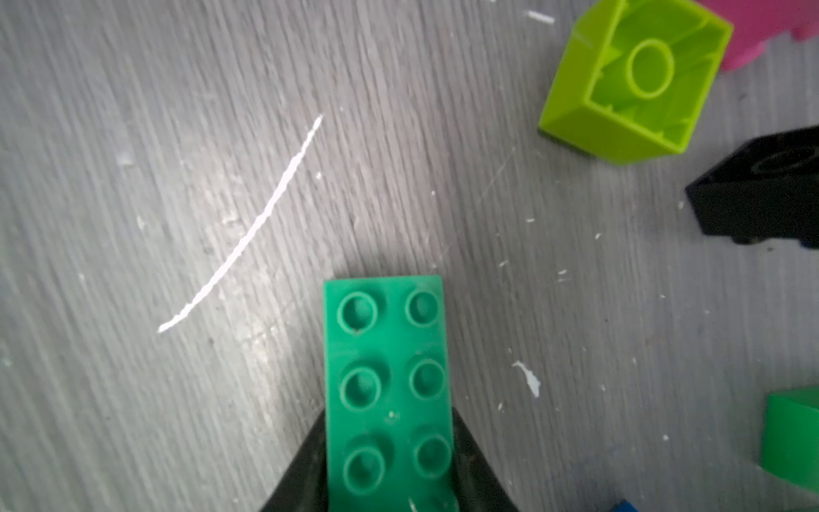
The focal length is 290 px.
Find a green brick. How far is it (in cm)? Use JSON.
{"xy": [388, 399], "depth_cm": 6.9}
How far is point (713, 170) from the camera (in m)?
0.100
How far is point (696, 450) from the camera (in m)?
0.114
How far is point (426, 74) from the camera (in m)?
0.088
